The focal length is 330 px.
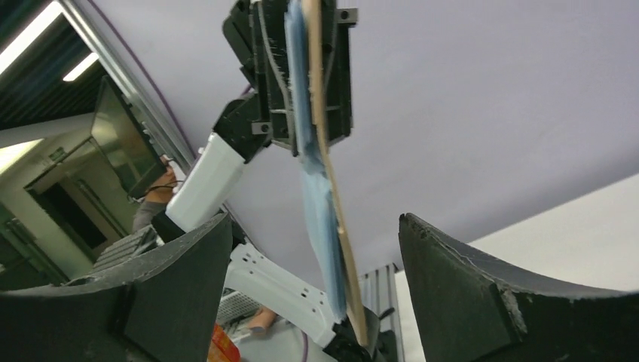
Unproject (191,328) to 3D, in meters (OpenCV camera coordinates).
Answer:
(-0.039, 0.045, 0.100)

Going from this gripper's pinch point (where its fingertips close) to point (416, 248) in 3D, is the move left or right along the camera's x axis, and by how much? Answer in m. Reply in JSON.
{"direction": "right", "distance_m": 0.038}

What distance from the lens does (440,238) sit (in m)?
0.108

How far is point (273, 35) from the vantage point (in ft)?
0.715

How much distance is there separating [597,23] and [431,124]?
320 millimetres

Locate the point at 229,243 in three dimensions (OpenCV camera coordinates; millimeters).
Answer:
(-38, 27, 141)

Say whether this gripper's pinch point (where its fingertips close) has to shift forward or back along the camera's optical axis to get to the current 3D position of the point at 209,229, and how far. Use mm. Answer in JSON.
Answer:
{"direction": "back", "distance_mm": 32}

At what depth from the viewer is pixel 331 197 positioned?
132mm

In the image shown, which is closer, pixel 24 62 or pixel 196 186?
pixel 196 186

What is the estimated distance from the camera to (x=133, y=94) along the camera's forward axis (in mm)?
729

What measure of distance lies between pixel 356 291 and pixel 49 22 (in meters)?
3.459

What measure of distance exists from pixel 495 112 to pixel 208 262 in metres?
0.688

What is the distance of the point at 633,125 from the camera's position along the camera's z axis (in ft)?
2.036

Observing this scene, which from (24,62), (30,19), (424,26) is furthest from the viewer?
(24,62)

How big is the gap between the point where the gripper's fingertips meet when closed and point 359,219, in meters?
0.649

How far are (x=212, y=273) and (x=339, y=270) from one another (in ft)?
0.175

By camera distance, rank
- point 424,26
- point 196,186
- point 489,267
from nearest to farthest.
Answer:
point 489,267 → point 196,186 → point 424,26

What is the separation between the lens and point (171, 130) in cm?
75.9

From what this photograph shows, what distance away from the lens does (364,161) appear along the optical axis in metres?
0.730

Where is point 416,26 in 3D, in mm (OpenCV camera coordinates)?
(188, -297, 617)

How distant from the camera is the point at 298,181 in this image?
0.769 meters

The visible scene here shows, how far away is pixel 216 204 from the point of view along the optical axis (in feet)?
1.455

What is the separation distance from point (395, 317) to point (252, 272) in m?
0.324

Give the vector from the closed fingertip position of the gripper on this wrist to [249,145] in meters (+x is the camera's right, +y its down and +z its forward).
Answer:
(-0.076, -0.059, 0.221)

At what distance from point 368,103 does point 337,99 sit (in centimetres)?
46.4

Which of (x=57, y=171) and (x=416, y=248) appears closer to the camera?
(x=416, y=248)
